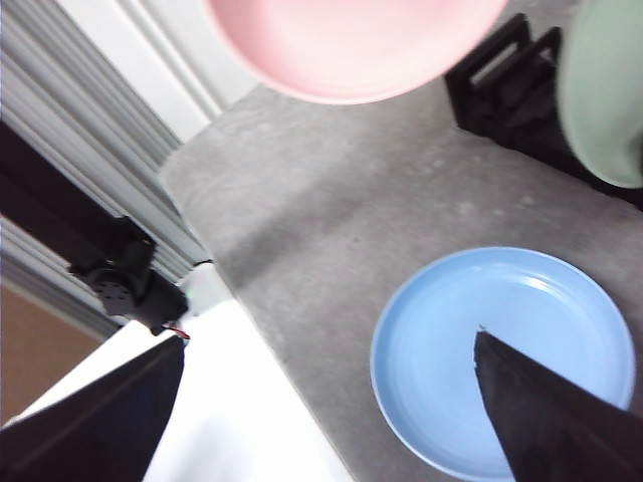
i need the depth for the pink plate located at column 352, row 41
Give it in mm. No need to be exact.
332 mm.

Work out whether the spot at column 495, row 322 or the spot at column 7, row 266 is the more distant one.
The spot at column 7, row 266.

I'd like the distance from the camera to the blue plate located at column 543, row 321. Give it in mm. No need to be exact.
373 mm.

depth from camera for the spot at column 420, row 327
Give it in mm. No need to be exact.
416 mm.

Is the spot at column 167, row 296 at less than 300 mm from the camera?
Nope.

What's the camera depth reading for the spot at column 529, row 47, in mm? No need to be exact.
483 mm.

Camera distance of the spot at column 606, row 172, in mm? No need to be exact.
377 mm.

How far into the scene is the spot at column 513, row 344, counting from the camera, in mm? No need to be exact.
373 mm.

